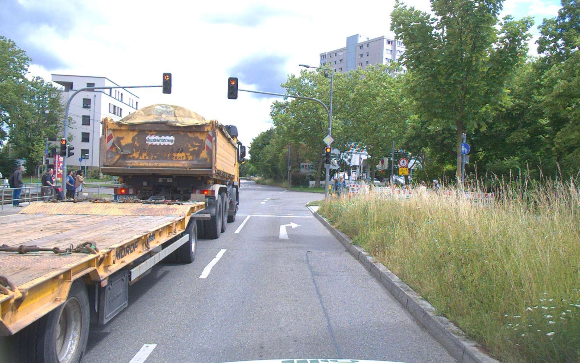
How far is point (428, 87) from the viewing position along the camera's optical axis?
11749mm

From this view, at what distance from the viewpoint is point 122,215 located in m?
7.35

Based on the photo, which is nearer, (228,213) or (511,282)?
(511,282)

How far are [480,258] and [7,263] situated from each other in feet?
15.5

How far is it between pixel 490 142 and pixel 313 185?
38.2m

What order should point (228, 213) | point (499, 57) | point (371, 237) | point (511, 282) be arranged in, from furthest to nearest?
1. point (228, 213)
2. point (499, 57)
3. point (371, 237)
4. point (511, 282)

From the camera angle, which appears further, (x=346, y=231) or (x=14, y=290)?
(x=346, y=231)

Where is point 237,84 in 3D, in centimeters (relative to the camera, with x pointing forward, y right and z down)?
(2448, -286, -448)

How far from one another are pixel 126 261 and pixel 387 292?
12.1 ft

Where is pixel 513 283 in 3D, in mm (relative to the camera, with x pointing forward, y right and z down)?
(4862, 2186, 993)

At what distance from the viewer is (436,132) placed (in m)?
29.5

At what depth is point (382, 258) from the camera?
849 centimetres

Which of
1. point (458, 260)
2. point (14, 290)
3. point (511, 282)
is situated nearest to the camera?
point (14, 290)

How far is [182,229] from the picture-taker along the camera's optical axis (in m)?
7.18

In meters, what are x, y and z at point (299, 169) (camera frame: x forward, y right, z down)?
(76.75, 0.74, -1.41)

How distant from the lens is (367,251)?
9.47 meters

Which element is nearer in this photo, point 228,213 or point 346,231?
point 346,231

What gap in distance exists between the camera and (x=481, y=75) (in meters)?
12.0

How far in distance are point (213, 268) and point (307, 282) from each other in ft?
6.05

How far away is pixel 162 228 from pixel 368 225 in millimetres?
6379

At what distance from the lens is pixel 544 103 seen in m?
19.3

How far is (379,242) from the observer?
30.4 feet

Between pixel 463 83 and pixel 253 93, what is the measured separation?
14.4 m
